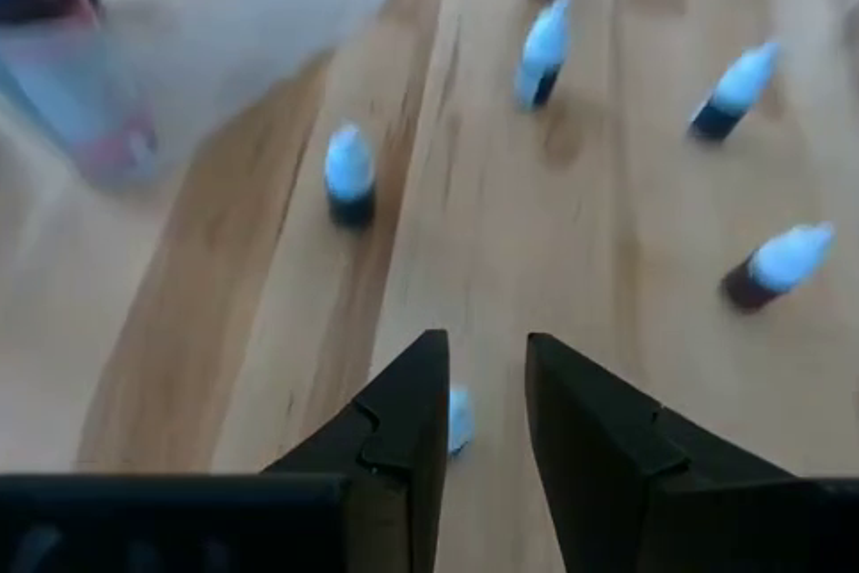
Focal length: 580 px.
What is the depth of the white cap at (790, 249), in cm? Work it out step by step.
Real span ~ 1.6 cm
Endpoints: (778, 237), (812, 271)
Span in pixels = sqrt((812 - 778)**2 + (271 - 237)**2) = 48 px
Distance from the camera = focal length * real span / span in pixels = 580 * 1.6 / 48 = 19.3 cm
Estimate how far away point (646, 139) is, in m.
0.27
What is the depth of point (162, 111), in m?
0.25
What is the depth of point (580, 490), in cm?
7.8
